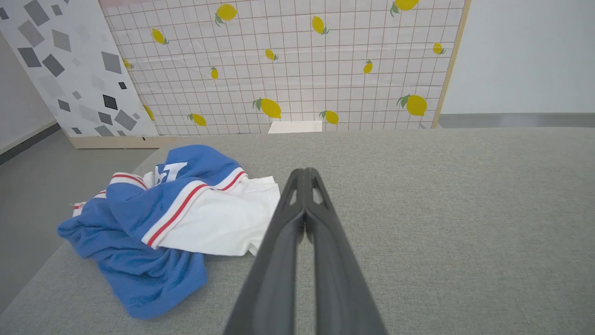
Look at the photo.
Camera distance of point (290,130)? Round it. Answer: 93 cm
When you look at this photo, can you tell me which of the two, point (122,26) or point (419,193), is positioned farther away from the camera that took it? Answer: point (122,26)
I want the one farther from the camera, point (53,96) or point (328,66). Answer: point (53,96)
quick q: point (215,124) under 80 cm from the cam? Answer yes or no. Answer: no
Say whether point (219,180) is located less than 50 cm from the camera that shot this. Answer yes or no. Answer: yes
